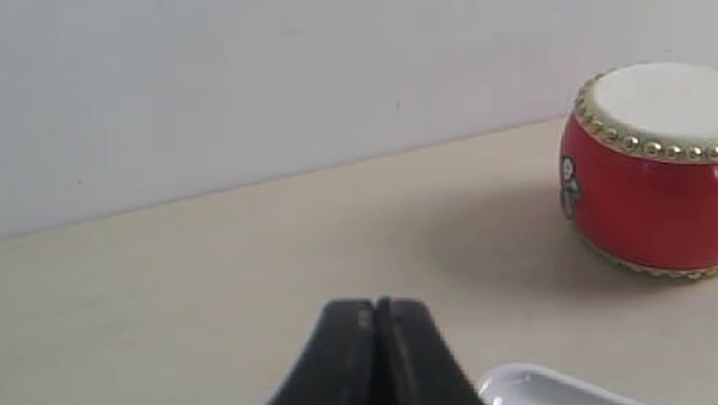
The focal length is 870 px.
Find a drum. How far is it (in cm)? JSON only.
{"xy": [669, 147], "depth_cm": 53.3}
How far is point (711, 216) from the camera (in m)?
0.542
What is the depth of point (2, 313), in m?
0.594
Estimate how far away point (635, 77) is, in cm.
60.2
